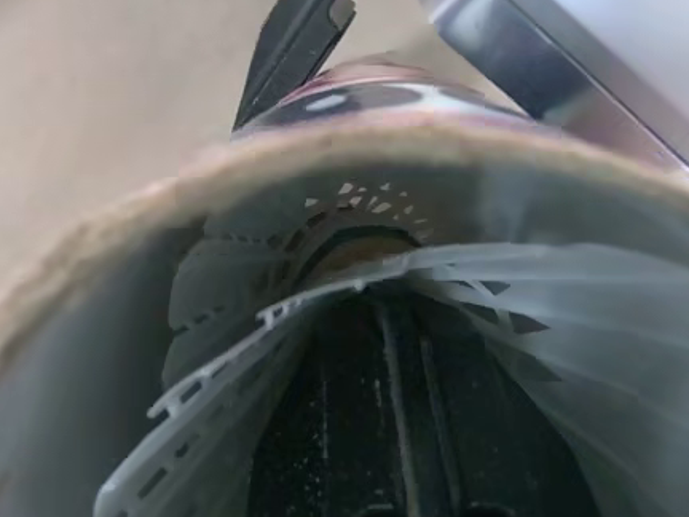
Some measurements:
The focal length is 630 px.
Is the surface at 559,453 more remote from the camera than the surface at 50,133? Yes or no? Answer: no
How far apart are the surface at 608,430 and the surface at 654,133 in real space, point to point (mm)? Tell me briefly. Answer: It comes to 35mm.
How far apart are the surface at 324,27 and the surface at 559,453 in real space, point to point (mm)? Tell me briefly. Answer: About 92mm, straight-line.
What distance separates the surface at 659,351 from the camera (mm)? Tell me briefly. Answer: 72mm or so.
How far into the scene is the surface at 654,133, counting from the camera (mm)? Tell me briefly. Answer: Around 67mm.
